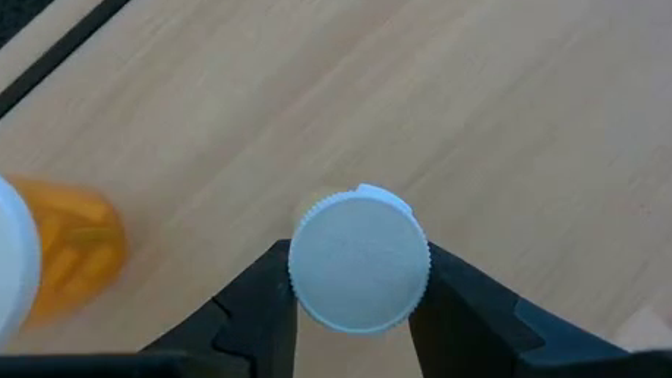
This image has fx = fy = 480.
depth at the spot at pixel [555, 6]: 17.0 cm
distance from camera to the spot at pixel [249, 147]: 15.8 cm
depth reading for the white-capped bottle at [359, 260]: 8.9 cm
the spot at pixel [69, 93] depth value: 15.3 cm
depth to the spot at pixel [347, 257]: 8.9 cm
